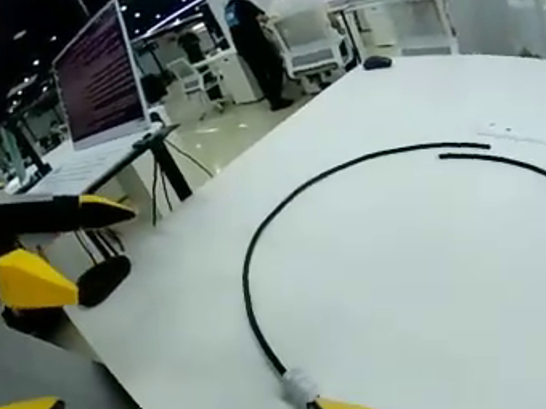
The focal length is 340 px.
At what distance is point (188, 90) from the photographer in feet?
14.259

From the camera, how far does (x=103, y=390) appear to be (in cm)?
28.9

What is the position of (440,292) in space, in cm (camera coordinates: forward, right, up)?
(27.2, 15.5, -7.1)

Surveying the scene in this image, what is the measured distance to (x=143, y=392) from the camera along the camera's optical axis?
10.63 inches

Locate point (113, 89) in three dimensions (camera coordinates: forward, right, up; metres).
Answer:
(0.540, -0.273, 0.219)

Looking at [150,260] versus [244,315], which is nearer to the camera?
[244,315]

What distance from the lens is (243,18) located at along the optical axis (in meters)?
3.103

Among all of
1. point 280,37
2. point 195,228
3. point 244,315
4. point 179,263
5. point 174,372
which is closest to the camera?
point 174,372

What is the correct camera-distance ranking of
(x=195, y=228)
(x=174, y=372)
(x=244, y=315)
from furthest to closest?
(x=195, y=228) → (x=244, y=315) → (x=174, y=372)

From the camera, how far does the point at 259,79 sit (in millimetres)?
3525

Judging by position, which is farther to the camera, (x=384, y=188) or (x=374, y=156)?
(x=374, y=156)

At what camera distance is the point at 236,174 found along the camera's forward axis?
0.637m

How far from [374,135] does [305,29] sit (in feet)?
7.555

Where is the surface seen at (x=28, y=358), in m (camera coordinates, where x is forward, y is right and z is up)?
(0.248, -0.241, -0.152)

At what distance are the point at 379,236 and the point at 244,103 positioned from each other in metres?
4.180

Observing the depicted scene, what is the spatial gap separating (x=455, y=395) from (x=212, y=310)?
0.257m

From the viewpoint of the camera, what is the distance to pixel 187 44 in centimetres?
505.5

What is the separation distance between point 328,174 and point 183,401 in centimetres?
37.8

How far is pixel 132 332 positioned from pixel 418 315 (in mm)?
309

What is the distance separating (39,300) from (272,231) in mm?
321

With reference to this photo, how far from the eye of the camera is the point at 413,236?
34.5cm

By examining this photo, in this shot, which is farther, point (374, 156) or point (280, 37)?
point (280, 37)

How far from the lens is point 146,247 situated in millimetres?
514
